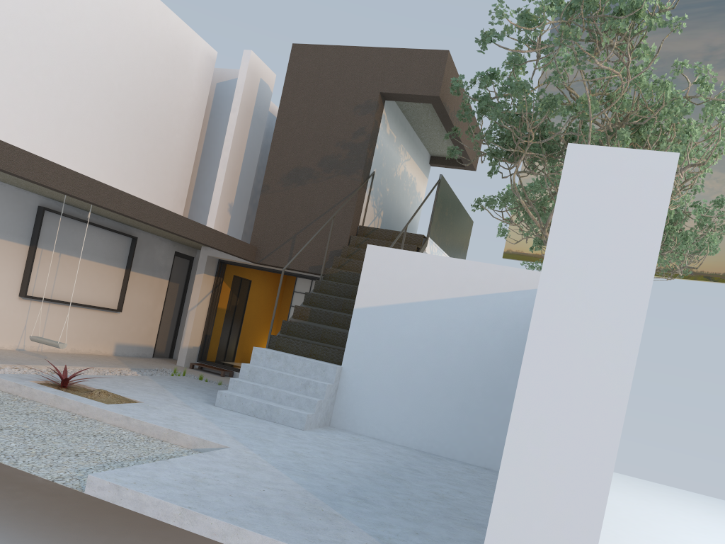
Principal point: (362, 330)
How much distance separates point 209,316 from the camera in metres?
11.5

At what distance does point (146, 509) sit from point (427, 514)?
75.8 inches

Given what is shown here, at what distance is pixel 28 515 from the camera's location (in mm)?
4859

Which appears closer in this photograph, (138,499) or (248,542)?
(248,542)

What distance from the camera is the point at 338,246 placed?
32.9 ft

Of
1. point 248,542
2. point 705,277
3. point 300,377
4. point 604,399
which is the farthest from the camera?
point 705,277

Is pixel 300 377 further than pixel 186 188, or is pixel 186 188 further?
pixel 186 188

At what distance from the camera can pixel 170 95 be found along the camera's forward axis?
420 inches

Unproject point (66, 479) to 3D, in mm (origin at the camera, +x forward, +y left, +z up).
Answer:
(3898, 1843, -927)

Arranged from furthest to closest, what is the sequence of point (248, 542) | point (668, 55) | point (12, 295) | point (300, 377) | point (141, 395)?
point (668, 55), point (12, 295), point (300, 377), point (141, 395), point (248, 542)

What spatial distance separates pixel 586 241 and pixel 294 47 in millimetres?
9089

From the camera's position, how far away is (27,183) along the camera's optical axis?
7.66 metres

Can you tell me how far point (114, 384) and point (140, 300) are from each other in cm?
403

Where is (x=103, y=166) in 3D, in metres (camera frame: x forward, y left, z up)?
(9.60, 3.98, 2.52)

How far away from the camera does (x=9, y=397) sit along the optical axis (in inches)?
233

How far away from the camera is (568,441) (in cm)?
286

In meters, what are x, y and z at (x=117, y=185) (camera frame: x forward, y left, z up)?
(9.96, 3.90, 2.32)

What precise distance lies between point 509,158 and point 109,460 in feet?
22.8

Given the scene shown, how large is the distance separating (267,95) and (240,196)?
2.04m

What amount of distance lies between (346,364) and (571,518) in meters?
4.86

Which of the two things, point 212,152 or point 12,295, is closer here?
point 12,295

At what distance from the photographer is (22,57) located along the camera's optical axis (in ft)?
26.3

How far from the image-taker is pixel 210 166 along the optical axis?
1227 cm
